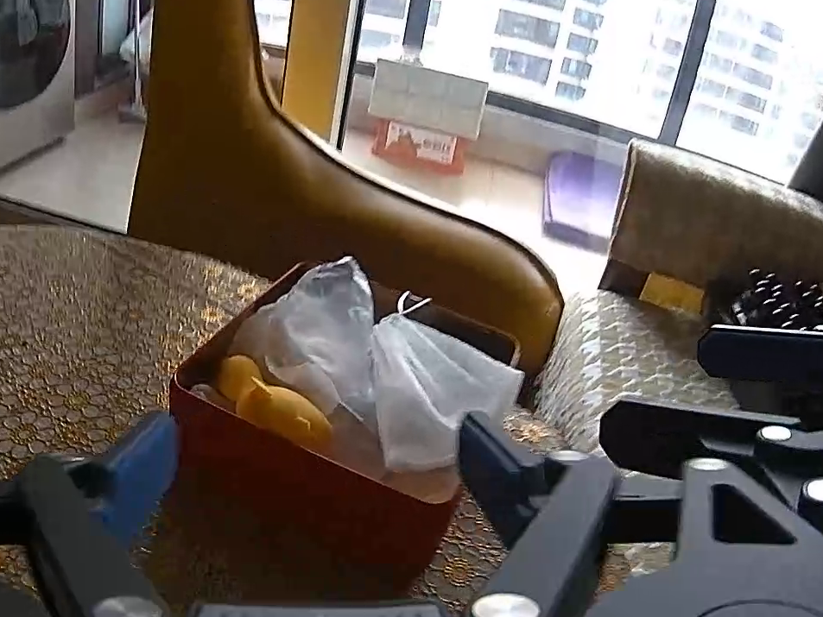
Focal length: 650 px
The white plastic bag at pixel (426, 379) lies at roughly 351 millimetres from the camera.
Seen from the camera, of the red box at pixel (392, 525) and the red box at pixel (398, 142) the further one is the red box at pixel (398, 142).
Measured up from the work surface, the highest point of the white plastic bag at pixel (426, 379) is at 97 millimetres.
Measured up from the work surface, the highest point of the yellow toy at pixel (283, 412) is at 66 millimetres.
